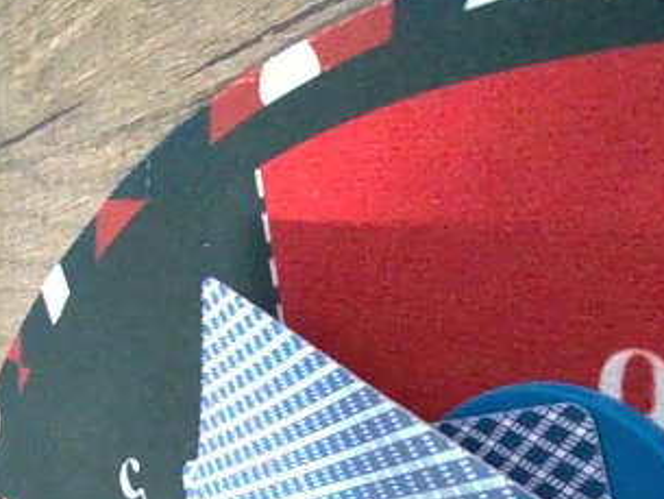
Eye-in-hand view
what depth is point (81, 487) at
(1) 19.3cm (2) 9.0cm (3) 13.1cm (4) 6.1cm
1

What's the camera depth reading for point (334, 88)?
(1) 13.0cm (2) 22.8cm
1

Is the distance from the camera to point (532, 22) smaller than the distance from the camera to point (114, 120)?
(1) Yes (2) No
1

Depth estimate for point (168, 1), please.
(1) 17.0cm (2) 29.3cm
1

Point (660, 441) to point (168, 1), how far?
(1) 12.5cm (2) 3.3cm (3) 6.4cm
1

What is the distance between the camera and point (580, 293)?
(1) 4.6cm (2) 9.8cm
2

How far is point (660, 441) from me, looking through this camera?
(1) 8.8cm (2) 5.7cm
1

